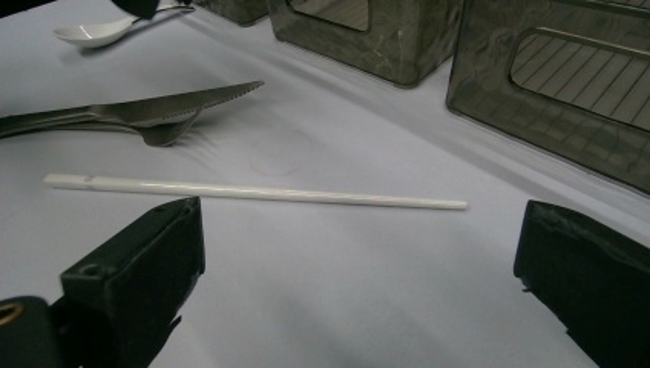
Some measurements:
Q: What is the depth value of pixel <540, 351>, in centimeters?
A: 12.1 cm
Q: Which is closest to the camera between pixel <411, 335> and pixel <290, 281>?
A: Pixel <411, 335>
Q: Find the depth of pixel <367, 281>. Answer in centimeters.
A: 14.6 cm
Q: Can you estimate how far pixel <367, 281> is from pixel <411, 335>, in centimeters?
A: 2.8 cm
Q: Does the camera see pixel <134, 146> from a shorter distance than pixel <526, 273>?
A: No
Q: If you measured straight from pixel <578, 287> to pixel <290, 281> with a ruler, what would you get, in centimeters?
A: 10.9 cm
Q: How far is pixel <526, 273> away from pixel <540, 351>, in centimeters?
A: 6.6 cm
